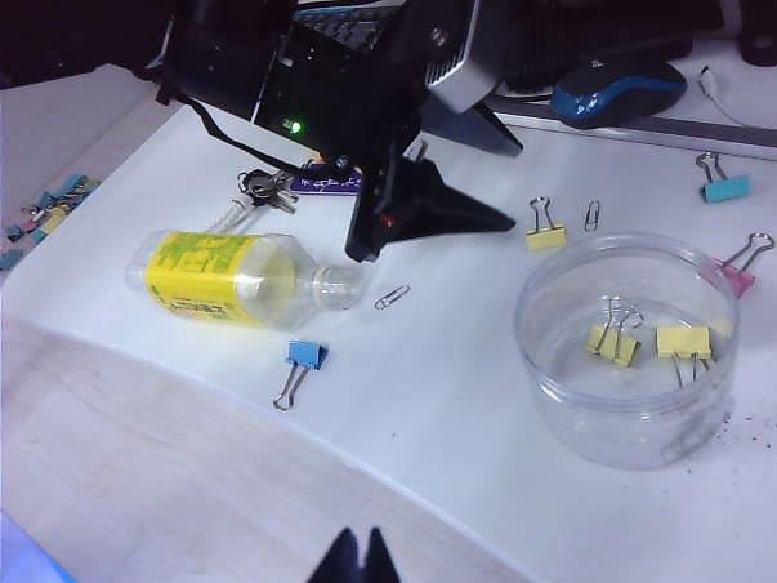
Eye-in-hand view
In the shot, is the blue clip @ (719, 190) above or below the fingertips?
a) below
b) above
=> b
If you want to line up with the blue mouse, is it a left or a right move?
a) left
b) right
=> b
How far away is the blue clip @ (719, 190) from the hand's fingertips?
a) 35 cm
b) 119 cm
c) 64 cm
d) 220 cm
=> a
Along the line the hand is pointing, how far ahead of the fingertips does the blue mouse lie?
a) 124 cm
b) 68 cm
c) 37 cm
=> c
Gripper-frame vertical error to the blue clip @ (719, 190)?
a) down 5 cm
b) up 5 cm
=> a
